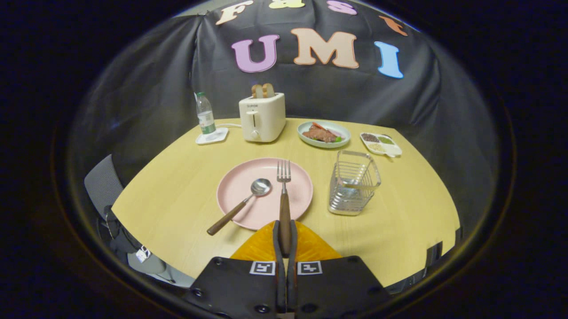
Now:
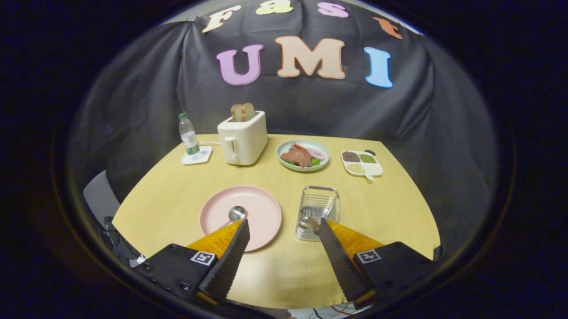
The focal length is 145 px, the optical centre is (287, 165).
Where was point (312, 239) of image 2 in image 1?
[347, 211]
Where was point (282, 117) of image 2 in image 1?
[298, 103]
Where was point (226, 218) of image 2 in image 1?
[249, 192]
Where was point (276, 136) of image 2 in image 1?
[294, 119]
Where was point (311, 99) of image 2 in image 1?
[327, 85]
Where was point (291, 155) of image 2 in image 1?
[313, 133]
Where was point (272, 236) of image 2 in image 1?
[304, 210]
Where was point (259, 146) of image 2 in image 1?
[278, 126]
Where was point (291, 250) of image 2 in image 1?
[326, 224]
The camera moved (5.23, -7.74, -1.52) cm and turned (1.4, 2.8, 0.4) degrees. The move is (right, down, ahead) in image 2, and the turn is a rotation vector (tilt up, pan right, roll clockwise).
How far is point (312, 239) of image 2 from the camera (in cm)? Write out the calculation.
Same point in image 1: (347, 211)
Lens distortion: too large to triangulate
Estimated depth ≈ 27.4 cm
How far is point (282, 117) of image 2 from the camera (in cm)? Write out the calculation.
Same point in image 1: (298, 103)
Lens distortion: too large to triangulate
Estimated depth ≈ 77.8 cm
